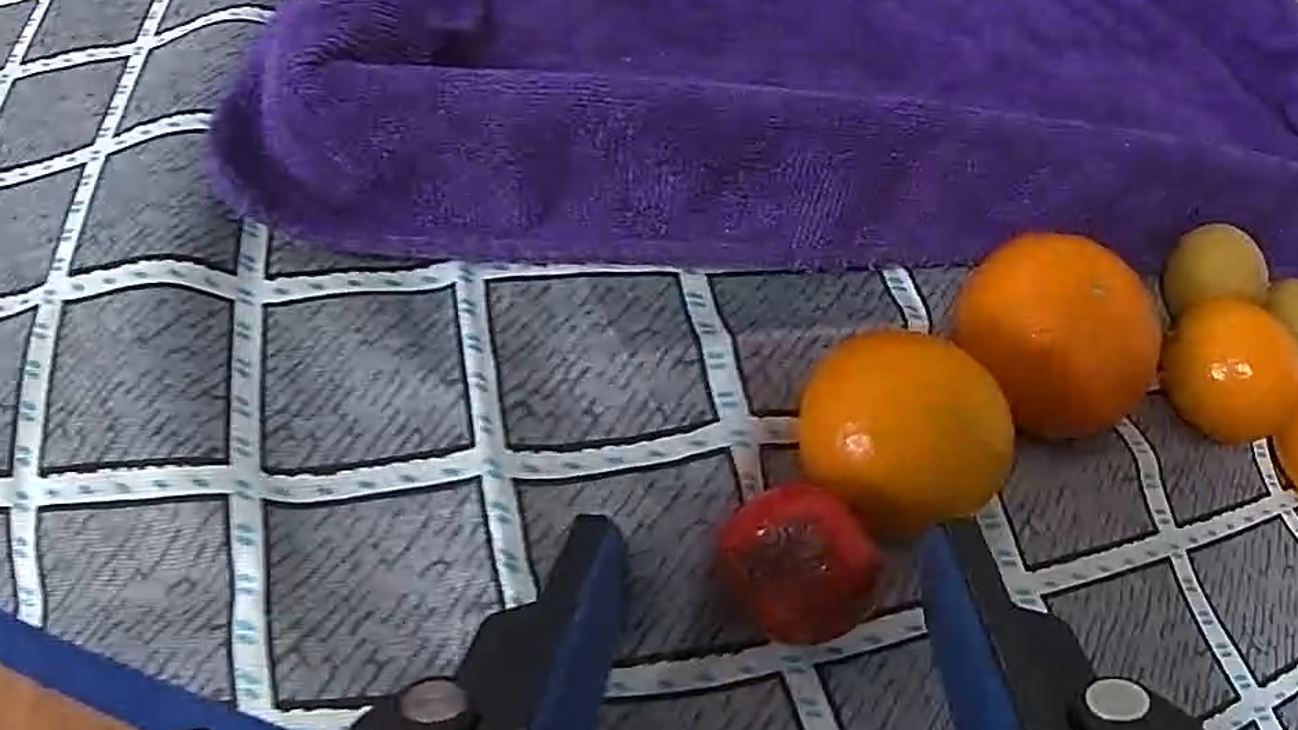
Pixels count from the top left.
Q: In a list sorted by increasing x-coordinate, would an object exactly at the image centre come before or after the purple towel @ <854, 47>?
A: before
Q: Would a small pan to the left move the purple towel @ <854, 47> closer to the edge of the picture?
A: yes
